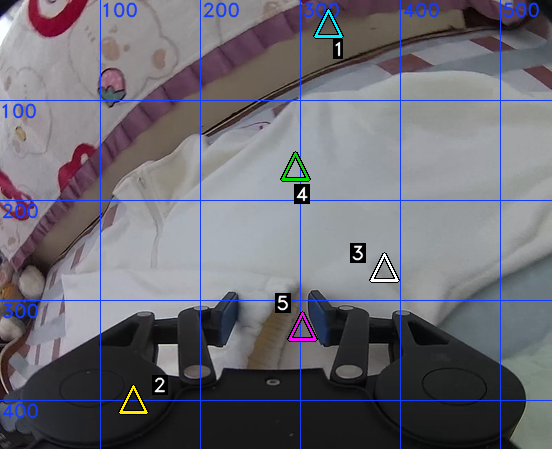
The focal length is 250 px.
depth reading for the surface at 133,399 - 4.2 centimeters
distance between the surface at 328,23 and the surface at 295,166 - 30.1 centimeters
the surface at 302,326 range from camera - 14.6 centimeters
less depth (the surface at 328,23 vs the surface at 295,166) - The surface at 295,166
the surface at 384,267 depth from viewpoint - 14.0 centimeters
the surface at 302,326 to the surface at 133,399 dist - 11.5 centimeters
